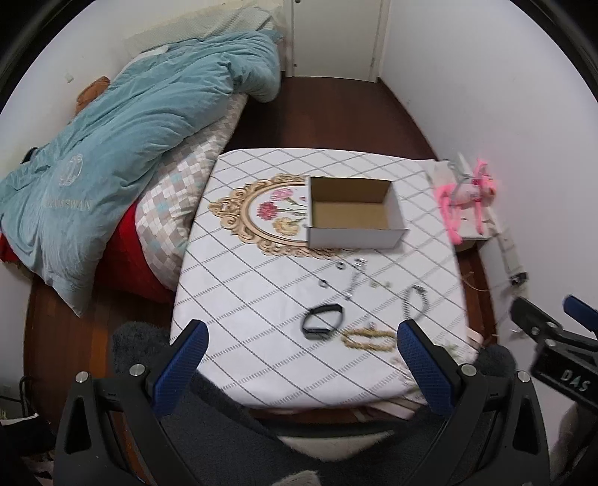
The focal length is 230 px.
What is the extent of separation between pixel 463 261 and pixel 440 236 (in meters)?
0.66

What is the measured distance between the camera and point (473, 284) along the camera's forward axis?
861 mm

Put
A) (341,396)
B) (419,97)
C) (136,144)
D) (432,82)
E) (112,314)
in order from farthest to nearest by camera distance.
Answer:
1. (419,97)
2. (432,82)
3. (112,314)
4. (136,144)
5. (341,396)

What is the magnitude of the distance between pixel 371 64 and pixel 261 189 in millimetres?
2275

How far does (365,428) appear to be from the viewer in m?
0.32

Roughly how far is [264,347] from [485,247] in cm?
103.0

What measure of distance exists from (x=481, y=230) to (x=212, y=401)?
1.08 metres

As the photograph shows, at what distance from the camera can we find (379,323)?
1.226ft

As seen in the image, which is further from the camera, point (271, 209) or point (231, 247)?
point (271, 209)

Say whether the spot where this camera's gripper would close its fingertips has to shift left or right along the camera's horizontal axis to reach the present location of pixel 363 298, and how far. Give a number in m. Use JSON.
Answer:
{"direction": "right", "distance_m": 0.112}

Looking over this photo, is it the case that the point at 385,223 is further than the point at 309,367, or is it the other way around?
the point at 385,223

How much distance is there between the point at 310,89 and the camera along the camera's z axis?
1698mm

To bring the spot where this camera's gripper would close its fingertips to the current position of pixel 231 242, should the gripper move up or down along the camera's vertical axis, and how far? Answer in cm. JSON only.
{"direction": "up", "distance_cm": 5.8}

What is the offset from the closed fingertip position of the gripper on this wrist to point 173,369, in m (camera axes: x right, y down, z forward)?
(-0.048, 0.009, -0.061)

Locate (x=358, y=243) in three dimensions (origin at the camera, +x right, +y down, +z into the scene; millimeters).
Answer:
(108, -20, 421)

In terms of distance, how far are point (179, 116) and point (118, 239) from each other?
34.4cm

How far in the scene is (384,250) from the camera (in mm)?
439

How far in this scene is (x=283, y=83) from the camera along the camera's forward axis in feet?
5.81

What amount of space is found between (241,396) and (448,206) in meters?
0.97

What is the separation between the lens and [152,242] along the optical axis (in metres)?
0.43

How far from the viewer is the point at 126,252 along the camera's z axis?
435 millimetres

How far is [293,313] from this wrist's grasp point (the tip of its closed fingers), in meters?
0.26

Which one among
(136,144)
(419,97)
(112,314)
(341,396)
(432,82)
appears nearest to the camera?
(341,396)

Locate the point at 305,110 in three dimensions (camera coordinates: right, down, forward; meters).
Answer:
(0.033, -1.077, 1.484)

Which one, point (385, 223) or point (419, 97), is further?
point (419, 97)

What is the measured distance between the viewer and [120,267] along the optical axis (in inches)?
18.76

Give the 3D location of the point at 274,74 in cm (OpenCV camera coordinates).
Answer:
(-15.7, -106.6, 105.2)
